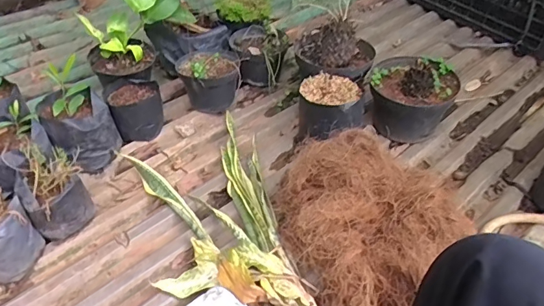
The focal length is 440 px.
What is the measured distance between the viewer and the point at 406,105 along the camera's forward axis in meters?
1.027

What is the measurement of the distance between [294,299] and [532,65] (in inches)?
47.82

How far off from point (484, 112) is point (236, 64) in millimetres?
697

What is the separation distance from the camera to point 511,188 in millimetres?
1028

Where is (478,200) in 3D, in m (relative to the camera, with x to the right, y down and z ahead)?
(0.471, 0.107, 1.016)

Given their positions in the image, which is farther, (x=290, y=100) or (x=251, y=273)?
(x=290, y=100)

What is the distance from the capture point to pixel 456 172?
1.057 meters

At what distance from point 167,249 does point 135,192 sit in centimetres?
18.9

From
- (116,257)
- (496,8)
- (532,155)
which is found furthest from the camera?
(496,8)

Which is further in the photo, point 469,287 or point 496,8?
point 496,8

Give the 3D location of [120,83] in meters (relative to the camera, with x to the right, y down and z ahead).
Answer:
(-0.372, -0.170, 1.090)

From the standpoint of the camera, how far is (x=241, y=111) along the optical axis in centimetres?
121.3

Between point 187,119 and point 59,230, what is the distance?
431 millimetres

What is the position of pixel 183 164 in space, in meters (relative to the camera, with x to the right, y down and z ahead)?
(-0.213, 0.029, 1.061)

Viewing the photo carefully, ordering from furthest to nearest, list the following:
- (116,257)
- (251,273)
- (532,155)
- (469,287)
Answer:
(532,155)
(116,257)
(251,273)
(469,287)

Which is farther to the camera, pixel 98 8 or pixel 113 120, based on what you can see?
pixel 98 8

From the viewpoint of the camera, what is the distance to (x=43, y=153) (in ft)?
2.885

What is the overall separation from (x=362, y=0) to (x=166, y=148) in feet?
3.689

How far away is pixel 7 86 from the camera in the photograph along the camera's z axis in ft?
3.344

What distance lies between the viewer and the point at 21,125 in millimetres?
937

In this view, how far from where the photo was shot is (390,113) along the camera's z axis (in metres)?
1.083

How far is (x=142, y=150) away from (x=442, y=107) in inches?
28.80

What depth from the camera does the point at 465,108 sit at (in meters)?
1.246
